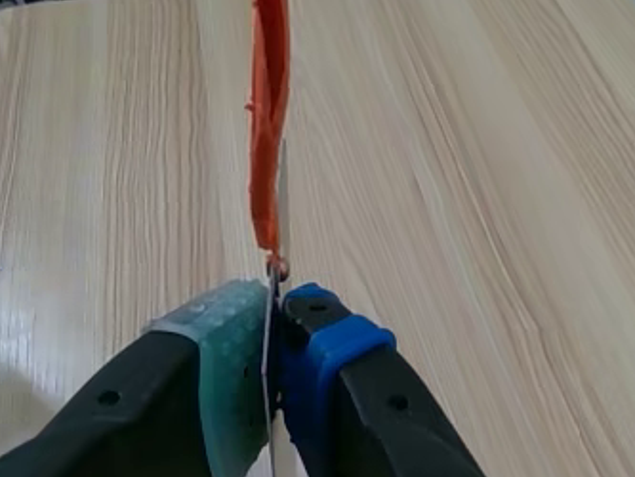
The straight-line distance between the surface at <512, 218> and the surface at <449, 258> is 2.3 in.
Along the camera's viewing axis, the surface at <340, 184> is 21.2 in out.
For the surface at <397, 35> versus the surface at <512, 218>, the deeper object is the surface at <397, 35>.
The surface at <449, 258> has a depth from the camera of 19.1 in.
The depth of the surface at <317, 159> is 22.0 in.
Measured from the camera, the surface at <563, 121> is 22.6 in away.
The range from the camera to the surface at <302, 18> is 27.3 in.
